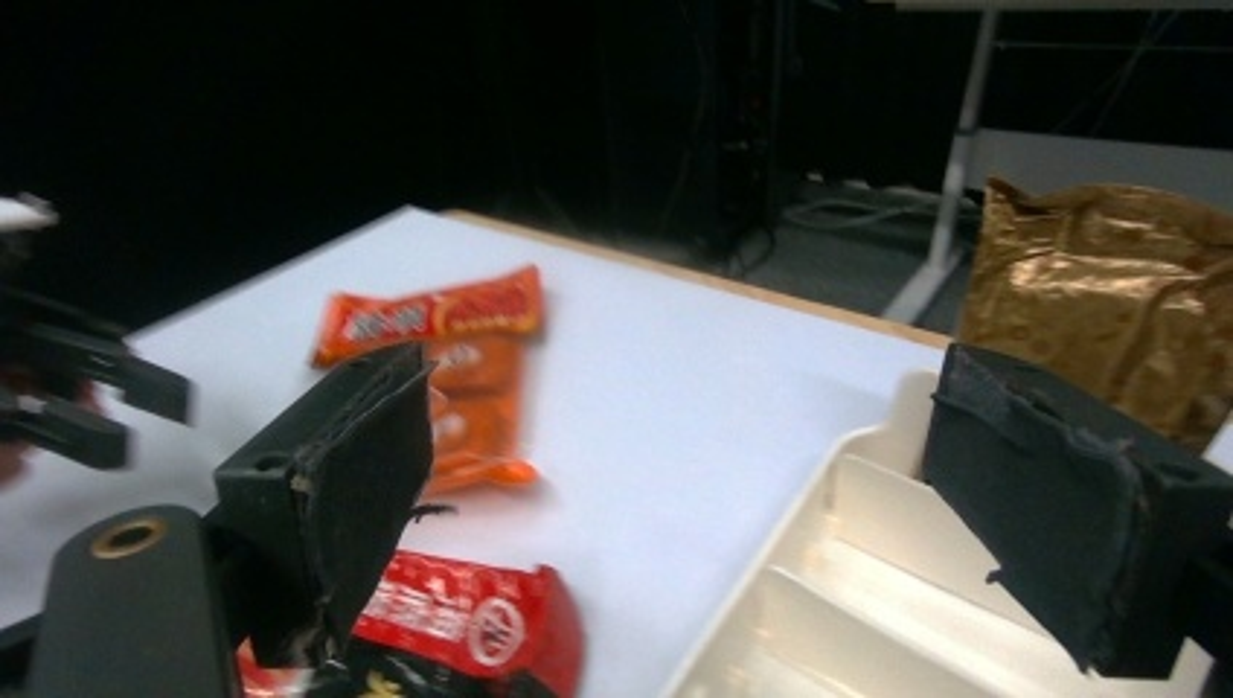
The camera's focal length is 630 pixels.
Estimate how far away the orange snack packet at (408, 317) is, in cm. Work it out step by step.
Actual size ≈ 18.3 cm
Edge pixels: (322, 331), (540, 298)
Apparent size = √((540 − 322)² + (331 − 298)²) = 220 px
Depth = focal length × actual size / apparent size = 630 × 18.3 / 220 = 52.4 cm
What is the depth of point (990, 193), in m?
0.225
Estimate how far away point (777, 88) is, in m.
1.531
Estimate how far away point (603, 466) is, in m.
0.386
